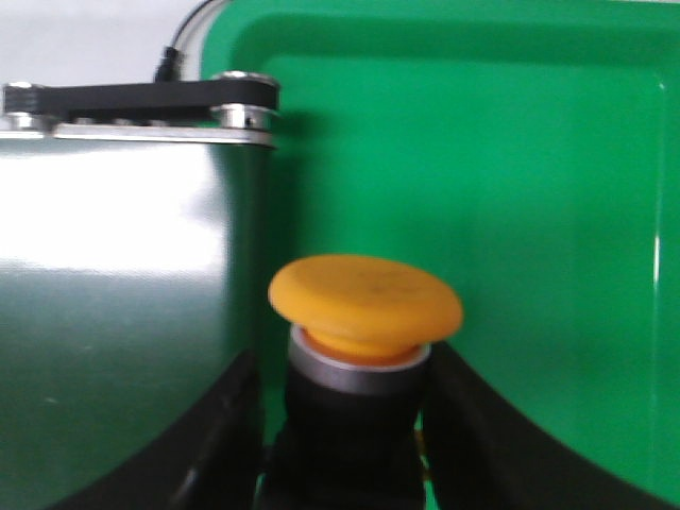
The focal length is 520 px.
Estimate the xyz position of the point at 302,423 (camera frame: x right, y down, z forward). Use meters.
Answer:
(-0.008, 0.033, 0.097)

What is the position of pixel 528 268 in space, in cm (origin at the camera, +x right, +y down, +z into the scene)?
(9.7, 1.3, 27.3)

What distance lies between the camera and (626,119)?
0.277m

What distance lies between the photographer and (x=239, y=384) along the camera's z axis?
9.5 centimetres

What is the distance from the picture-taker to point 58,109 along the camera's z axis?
19.6 cm

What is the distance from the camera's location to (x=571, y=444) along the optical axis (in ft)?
0.890

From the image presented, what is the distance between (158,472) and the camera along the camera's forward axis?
0.230 feet

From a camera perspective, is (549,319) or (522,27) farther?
(549,319)

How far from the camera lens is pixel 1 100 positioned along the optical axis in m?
0.201

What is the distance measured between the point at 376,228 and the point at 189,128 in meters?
0.110

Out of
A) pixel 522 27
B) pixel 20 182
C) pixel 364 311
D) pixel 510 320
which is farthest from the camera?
pixel 510 320

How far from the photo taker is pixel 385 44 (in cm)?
25.7

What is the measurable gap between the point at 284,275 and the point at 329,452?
3.4 centimetres

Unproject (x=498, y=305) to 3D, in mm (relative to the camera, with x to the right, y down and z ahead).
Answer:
(81, 32, 272)

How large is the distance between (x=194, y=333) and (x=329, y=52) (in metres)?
0.151

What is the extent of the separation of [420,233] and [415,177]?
2.9 cm

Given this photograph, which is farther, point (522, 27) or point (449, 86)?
point (449, 86)

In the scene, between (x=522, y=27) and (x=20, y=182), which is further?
(x=522, y=27)

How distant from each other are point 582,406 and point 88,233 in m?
0.249

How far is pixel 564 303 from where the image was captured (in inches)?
10.79

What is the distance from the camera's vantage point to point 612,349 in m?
0.275

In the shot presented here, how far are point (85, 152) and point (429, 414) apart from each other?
15.7 centimetres

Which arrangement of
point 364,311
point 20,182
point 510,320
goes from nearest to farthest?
point 364,311 < point 20,182 < point 510,320
